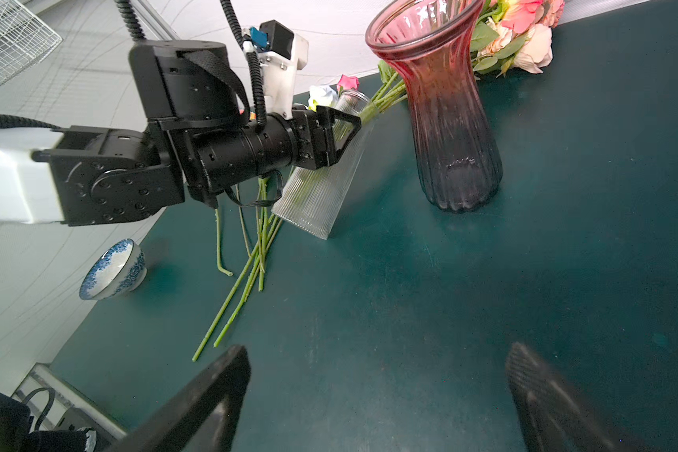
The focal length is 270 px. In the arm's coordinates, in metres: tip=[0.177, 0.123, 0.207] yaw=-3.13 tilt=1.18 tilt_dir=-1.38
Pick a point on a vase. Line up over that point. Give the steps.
Vase: at (459, 141)
Going straight down, the gripper lands at: (461, 411)
Error right in the picture ≈ 0.053 m
Error up in the picture ≈ 0.206 m
Picture right, in the arm's axes = (cos(yaw), sin(yaw)) = (cos(-3.13), sin(-3.13)) = (-1.000, -0.012)
Picture up, in the arm's axes = (-sin(yaw), cos(yaw)) = (0.012, -1.000)
Move = error right · picture right + error up · picture up = 0.053 · (-1.000, -0.012) + 0.206 · (0.012, -1.000) = (-0.051, -0.207) m
New position = tip + move = (0.177, 0.123) + (-0.051, -0.207) = (0.126, -0.084) m
Length of the move = √((-0.051)² + (-0.207)²) = 0.213 m
Already lined up (within 0.02 m)? 0.213 ≥ 0.02, so no
